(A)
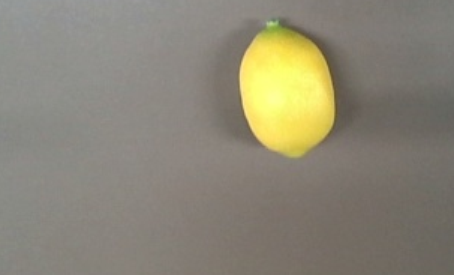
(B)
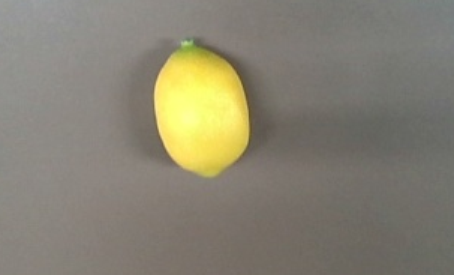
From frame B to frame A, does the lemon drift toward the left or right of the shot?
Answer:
right
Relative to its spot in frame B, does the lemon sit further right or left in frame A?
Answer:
right
